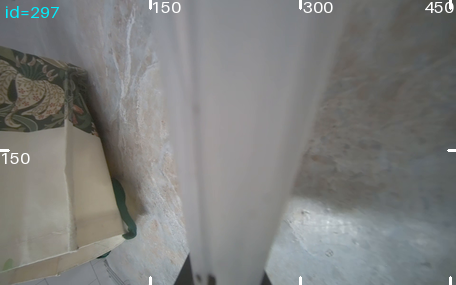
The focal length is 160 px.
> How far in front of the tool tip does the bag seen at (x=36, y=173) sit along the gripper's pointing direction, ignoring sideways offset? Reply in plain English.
Roughly 92 mm ahead of the tips.
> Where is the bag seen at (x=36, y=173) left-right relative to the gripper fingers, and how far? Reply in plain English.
Around 220 mm left.
